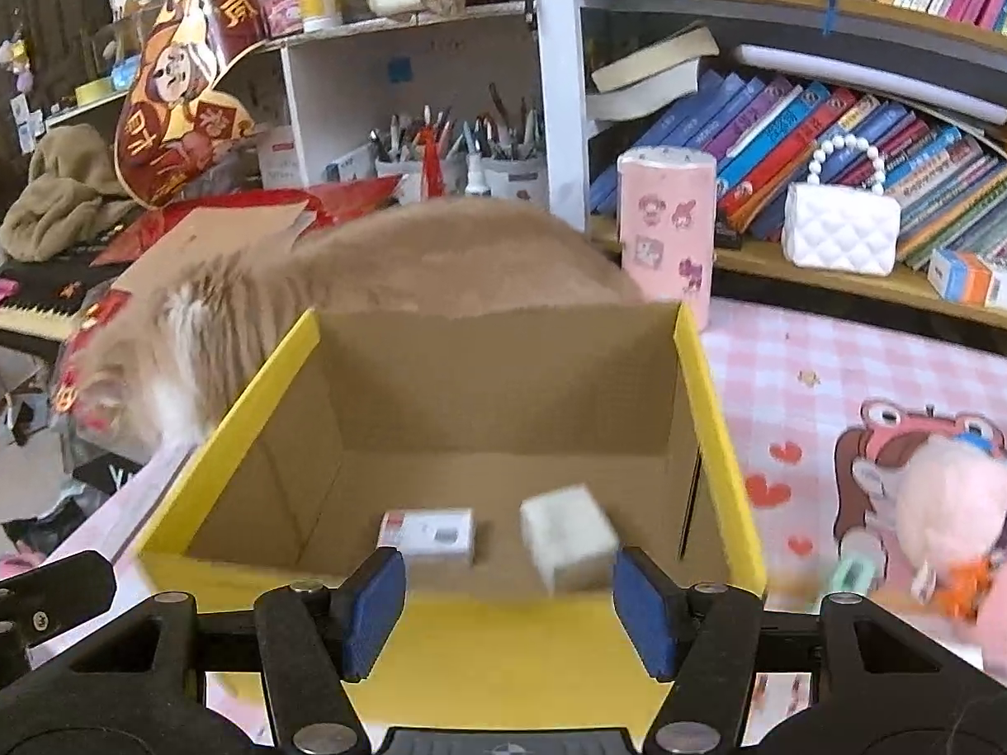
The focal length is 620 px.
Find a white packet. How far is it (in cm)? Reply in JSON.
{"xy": [429, 534], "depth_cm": 35.6}
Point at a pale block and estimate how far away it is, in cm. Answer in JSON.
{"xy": [569, 538], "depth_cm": 32.8}
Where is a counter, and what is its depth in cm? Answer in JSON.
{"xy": [900, 377], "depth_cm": 48.1}
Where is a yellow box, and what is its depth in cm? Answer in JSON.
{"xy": [446, 443], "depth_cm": 43.3}
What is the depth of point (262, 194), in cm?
80.3
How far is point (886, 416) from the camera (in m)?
0.438
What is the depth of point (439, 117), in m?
0.850
